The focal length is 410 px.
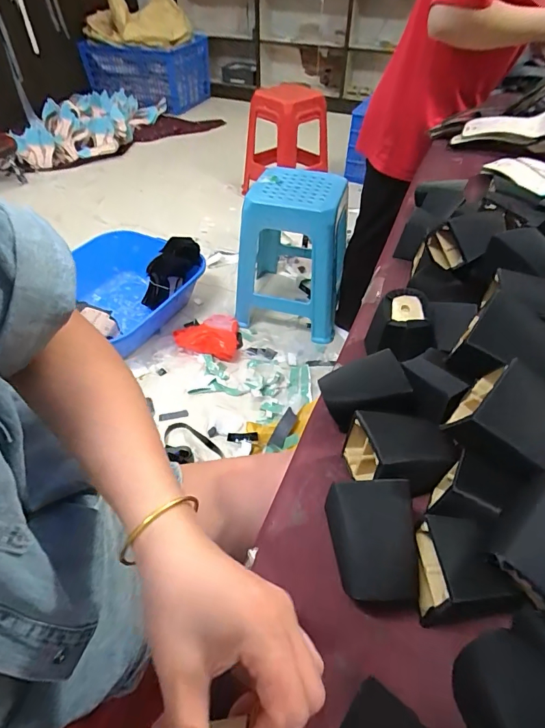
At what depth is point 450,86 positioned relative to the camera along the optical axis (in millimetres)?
875

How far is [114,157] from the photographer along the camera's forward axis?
2.453m

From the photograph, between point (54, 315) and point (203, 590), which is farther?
point (54, 315)

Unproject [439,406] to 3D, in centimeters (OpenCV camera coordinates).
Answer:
(14.1, 3.6, 34.9)

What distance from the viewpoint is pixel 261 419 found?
123.1cm

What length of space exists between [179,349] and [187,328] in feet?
0.315

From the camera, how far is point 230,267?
1797mm

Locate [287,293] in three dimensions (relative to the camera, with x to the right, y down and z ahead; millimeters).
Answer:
(63, -288, 1697)

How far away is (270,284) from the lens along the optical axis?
5.706ft

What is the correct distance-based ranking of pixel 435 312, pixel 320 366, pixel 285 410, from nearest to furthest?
pixel 435 312 → pixel 285 410 → pixel 320 366

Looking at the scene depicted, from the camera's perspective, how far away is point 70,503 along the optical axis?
13.66 inches

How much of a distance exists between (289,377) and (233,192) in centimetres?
128.9

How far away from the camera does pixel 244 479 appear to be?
0.444 meters

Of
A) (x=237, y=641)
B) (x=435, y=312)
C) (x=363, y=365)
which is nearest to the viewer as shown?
(x=237, y=641)

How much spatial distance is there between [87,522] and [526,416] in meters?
0.343

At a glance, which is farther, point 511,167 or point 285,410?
point 285,410

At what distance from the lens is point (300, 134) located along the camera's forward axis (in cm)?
196.2

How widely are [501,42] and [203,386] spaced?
1.104 metres

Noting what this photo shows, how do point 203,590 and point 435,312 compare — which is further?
point 435,312

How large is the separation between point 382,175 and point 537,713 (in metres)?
1.127

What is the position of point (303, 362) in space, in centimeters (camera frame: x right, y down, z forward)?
(10.6, -0.6, 140.6)

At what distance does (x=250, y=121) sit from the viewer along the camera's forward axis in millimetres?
2122

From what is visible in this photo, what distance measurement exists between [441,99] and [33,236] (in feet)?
3.292
